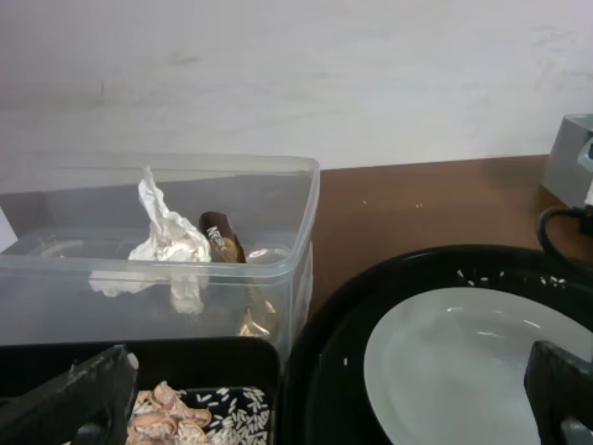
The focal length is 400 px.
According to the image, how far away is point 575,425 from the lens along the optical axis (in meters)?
0.076

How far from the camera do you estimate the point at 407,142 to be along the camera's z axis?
63.3 centimetres

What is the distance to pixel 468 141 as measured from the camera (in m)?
0.645

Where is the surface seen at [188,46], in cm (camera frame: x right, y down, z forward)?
(-13.8, -22.8, 53.2)

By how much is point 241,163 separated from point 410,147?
342 mm

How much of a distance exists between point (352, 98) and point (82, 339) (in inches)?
18.03

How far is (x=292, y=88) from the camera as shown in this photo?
1.878ft

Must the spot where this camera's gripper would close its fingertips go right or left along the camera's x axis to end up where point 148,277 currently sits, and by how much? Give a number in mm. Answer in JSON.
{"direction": "left", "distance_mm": 97}

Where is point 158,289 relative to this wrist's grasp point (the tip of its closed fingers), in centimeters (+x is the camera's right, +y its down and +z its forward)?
(-9.5, 0.9, 17.0)

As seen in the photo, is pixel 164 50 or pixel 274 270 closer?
pixel 274 270

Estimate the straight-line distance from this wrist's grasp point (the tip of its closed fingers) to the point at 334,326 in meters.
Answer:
0.238

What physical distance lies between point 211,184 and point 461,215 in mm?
308

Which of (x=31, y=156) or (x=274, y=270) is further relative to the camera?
(x=31, y=156)

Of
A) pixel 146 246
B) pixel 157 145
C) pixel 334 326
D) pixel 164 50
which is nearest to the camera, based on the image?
pixel 334 326

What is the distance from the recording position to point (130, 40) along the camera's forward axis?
0.521 m

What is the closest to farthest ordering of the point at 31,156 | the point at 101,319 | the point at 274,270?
the point at 274,270, the point at 101,319, the point at 31,156

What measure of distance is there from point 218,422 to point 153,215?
18.6 centimetres

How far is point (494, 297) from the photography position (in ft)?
1.134

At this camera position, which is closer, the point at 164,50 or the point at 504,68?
the point at 164,50

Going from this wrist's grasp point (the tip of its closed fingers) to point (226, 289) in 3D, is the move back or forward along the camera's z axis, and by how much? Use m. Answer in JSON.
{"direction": "forward", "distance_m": 0.163}

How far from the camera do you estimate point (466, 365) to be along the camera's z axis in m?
0.290

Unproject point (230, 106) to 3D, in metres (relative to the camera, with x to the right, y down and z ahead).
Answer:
(-0.091, -0.162, 0.575)

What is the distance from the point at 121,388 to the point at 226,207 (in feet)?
1.135

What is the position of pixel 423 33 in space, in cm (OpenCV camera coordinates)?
(18.1, -26.9, 55.6)

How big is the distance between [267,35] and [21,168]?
325 millimetres

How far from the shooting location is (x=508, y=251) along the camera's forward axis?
1.278ft

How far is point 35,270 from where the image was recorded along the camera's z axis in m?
0.262
